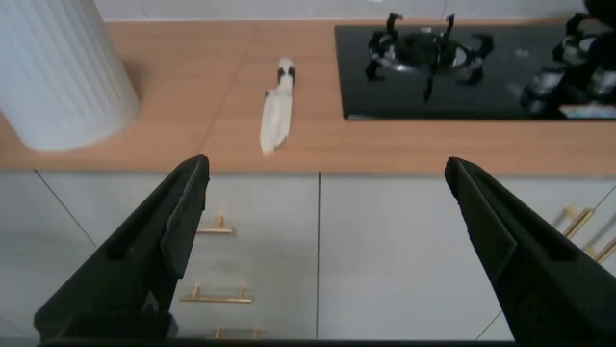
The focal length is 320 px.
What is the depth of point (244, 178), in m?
0.473
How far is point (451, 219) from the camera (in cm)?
54.7
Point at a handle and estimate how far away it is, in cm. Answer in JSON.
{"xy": [193, 298], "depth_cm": 71.7}
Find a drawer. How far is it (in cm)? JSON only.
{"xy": [276, 280], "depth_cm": 71.4}
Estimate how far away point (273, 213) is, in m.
0.543
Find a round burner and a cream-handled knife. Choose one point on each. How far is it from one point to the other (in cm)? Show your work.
Round burner: at (416, 44), depth ≈ 62.5 cm
Cream-handled knife: at (279, 95), depth ≈ 47.0 cm
Gap in the image plane ≈ 29.6 cm
Depth gap = 62.5 − 47.0 = 15.5 cm
Total distance = √(gap in the image plane² + depth gap²) = √(29.6² + 15.5²) = 33.4 cm
